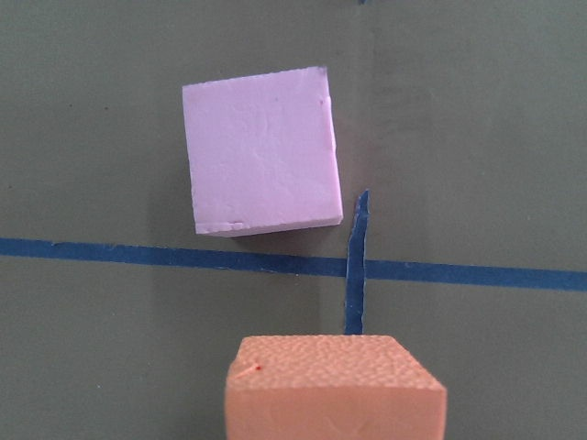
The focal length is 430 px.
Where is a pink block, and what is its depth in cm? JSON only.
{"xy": [260, 133], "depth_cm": 17.1}
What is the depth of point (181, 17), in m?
0.240
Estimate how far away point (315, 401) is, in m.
0.108
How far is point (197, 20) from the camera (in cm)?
23.9
